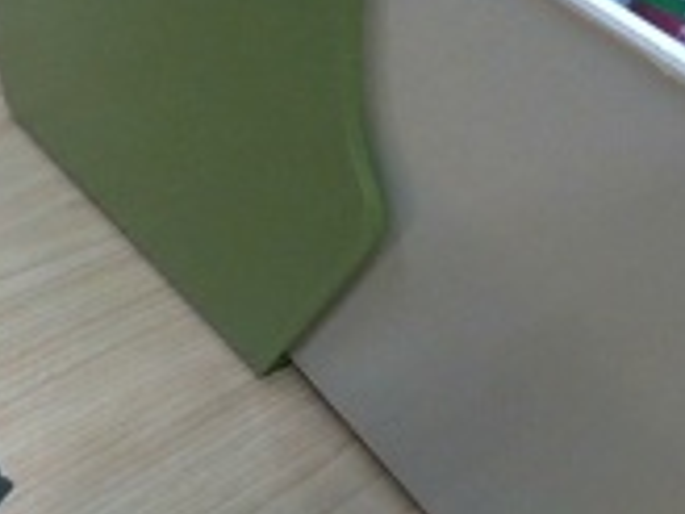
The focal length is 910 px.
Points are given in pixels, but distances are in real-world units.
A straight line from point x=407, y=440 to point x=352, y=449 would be 2.3 cm long.
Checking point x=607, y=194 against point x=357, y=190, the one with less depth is point x=607, y=194.
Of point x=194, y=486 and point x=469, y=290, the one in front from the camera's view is point x=469, y=290.
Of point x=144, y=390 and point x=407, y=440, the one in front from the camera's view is point x=407, y=440.
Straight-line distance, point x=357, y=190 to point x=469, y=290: 2.6 cm.
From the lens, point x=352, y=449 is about 18.6 cm away.
